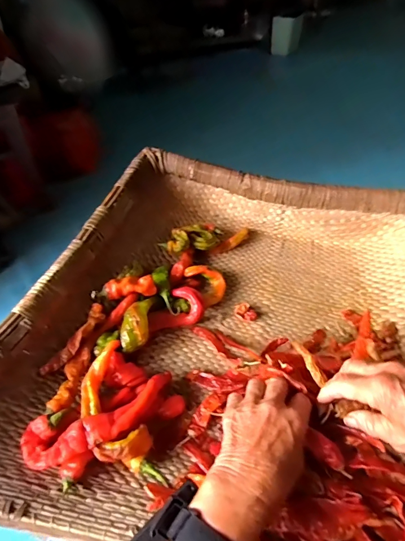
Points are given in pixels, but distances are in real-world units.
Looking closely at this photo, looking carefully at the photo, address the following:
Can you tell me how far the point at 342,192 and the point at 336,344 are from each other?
28.7 cm

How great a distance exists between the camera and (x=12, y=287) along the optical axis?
3.792ft

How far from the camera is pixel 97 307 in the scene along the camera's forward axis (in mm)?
524

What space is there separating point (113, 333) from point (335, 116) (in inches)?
84.93

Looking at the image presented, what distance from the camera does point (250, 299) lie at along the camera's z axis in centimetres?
60.9

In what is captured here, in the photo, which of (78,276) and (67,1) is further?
(67,1)

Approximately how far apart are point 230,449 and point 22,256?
3.828 feet

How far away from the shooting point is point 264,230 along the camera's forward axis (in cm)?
75.8

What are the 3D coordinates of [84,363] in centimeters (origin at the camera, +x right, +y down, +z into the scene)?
(-14.9, 11.8, 47.2)

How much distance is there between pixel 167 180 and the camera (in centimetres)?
73.9

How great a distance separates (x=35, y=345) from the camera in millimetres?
471

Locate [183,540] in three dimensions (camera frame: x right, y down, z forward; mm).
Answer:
(-13, 192, 266)

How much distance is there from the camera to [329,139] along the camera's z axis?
2.221m

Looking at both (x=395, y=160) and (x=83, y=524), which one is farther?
(x=395, y=160)

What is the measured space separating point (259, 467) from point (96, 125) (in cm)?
243.8

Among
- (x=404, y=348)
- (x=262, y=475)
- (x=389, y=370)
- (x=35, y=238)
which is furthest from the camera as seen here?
(x=35, y=238)

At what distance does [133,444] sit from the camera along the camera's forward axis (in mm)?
390

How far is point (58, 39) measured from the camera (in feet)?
6.355

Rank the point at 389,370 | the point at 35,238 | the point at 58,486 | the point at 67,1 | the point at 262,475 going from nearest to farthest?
the point at 262,475, the point at 389,370, the point at 58,486, the point at 35,238, the point at 67,1

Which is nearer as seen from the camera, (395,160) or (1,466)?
(1,466)

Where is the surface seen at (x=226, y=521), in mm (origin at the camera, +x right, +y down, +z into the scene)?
(17, 182, 270)

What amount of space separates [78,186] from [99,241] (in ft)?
3.848

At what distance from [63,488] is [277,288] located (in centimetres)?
41.4
